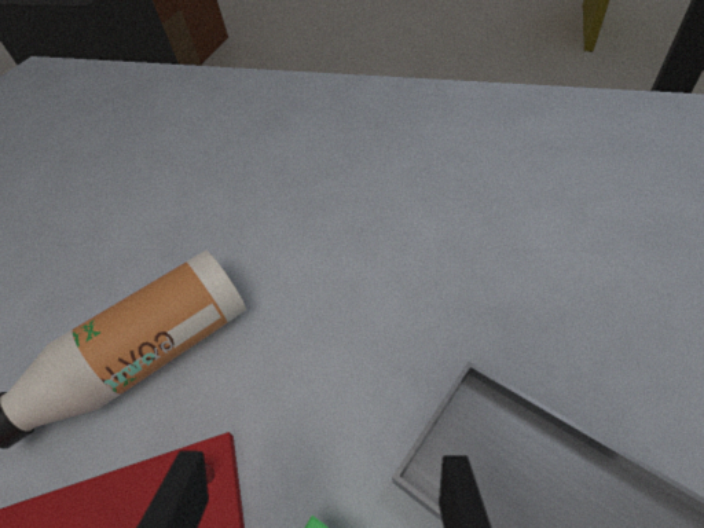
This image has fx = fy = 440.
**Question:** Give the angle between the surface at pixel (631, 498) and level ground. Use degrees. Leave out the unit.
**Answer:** 0

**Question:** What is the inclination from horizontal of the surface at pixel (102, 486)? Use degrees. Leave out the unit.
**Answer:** 0

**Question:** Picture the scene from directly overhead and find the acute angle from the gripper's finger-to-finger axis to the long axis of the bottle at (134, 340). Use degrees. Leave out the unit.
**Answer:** 40

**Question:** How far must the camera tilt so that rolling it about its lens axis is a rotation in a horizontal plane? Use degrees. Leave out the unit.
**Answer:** 40

